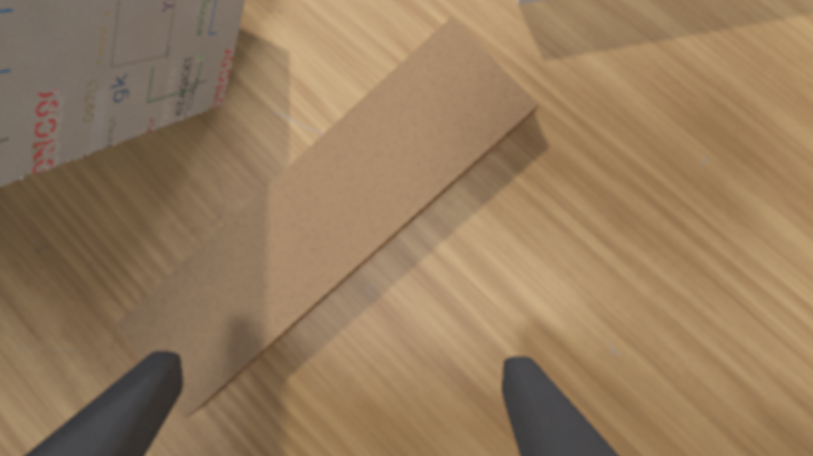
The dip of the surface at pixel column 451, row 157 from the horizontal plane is 0°.
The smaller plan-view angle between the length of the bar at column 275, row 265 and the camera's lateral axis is 41°.
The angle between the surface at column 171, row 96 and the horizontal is 90°.
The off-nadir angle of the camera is 7°.
